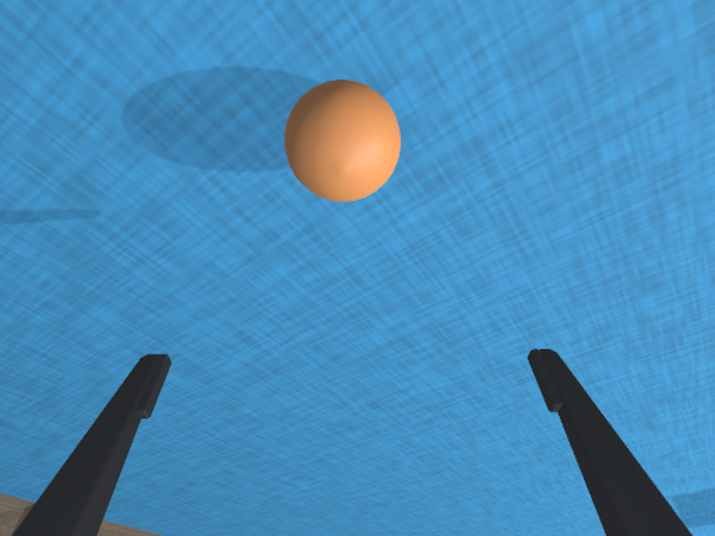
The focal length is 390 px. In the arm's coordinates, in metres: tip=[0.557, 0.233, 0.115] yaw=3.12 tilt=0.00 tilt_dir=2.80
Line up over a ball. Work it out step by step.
Ball: at (342, 140)
Going straight down, the gripper lands at: (349, 196)
Gap right in the image ≈ -0.002 m
Gap up in the image ≈ 0.043 m
Image right, in the arm's axes = (cos(yaw), sin(yaw)) = (cos(3.12), sin(3.12)) = (-1.000, 0.022)
Image up, in the arm's axes = (-sin(yaw), cos(yaw)) = (-0.022, -1.000)
Move = gap right * image right + gap up * image up = -0.002 * (-1.000, 0.022) + 0.043 * (-0.022, -1.000) = (0.001, -0.043) m
New position = tip + move = (0.557, 0.233) + (0.001, -0.043) = (0.558, 0.190) m
Length of the move = sqrt(0.001^2 + (-0.043)^2) = 0.043 m
Lined up before moving (within 0.02 m)? 0.043 >= 0.02, so no
